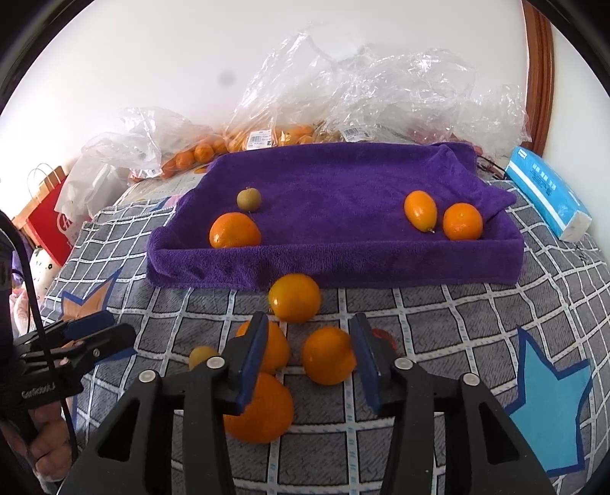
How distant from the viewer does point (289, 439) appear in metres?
0.10

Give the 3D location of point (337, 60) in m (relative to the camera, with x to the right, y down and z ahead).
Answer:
(0.050, -0.358, 0.309)

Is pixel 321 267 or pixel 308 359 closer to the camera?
pixel 308 359

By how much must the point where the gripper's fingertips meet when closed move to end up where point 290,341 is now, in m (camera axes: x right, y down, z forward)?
(-0.014, 0.019, 0.020)

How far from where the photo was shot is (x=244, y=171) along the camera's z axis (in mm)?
295

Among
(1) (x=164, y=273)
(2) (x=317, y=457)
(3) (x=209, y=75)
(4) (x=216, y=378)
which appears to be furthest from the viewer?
(3) (x=209, y=75)

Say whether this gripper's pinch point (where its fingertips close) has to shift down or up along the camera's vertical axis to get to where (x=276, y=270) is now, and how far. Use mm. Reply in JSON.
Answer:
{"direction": "up", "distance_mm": 29}

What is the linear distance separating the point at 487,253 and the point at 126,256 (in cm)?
37.7

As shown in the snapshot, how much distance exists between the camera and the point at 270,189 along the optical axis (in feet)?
0.91

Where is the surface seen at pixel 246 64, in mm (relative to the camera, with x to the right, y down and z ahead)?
(-125, -387, 336)

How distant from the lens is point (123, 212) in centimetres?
29.5

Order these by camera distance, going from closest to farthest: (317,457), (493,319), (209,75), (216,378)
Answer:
(216,378) → (317,457) → (493,319) → (209,75)

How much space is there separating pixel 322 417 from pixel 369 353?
0.06 metres

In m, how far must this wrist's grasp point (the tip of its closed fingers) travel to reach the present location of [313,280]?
0.04

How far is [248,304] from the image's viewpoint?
0.561ft

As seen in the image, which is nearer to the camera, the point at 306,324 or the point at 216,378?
the point at 216,378

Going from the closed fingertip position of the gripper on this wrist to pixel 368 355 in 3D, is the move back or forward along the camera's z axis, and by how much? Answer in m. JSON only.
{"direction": "back", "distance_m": 0.047}

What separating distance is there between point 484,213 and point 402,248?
0.414 ft

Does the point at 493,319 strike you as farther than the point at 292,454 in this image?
Yes

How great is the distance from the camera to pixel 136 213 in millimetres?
296

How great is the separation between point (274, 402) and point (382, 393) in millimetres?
58

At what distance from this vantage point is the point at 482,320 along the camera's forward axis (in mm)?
138

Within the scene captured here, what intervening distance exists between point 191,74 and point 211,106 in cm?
9.7

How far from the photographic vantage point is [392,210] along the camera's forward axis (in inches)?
8.99

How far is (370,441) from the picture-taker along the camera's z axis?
0.10m

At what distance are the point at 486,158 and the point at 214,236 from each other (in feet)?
1.42

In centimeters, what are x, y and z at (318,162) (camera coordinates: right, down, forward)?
(1.2, -13.1, 30.1)
